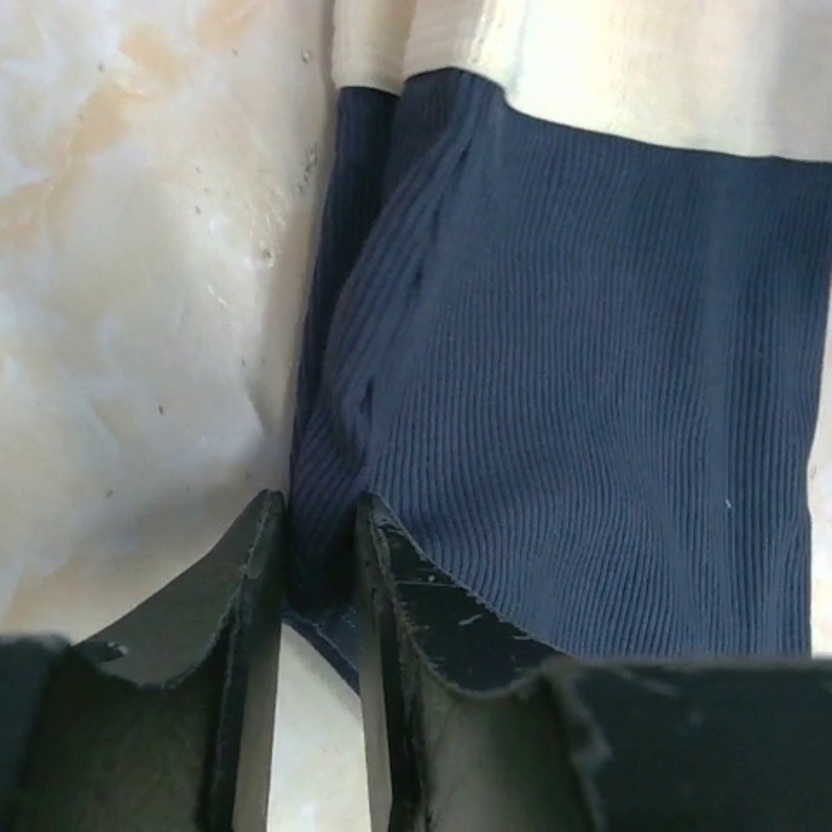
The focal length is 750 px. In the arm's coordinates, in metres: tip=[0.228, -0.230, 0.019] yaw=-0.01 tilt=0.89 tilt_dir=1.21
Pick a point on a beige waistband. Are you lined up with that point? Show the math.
Beige waistband: pixel (678, 73)
Spot straight below the gripper: (315, 513)
Gap right in the image ≈ 0.096 m
Gap up in the image ≈ 0.102 m
Image right, in the arm's axes = (cos(yaw), sin(yaw)) = (cos(-0.01), sin(-0.01)) = (1.000, -0.010)
Image up, in the arm's axes = (-sin(yaw), cos(yaw)) = (0.010, 1.000)
Move = gap right × image right + gap up × image up = 0.096 × (1.000, -0.010) + 0.102 × (0.010, 1.000) = (0.097, 0.101) m
Target = tip + move = (0.228, -0.230) + (0.097, 0.101) = (0.325, -0.129) m
Distance to move = √(0.097² + 0.101²) = 0.140 m
Lined up (within 0.02 m)? 0.140 ≥ 0.02, so no
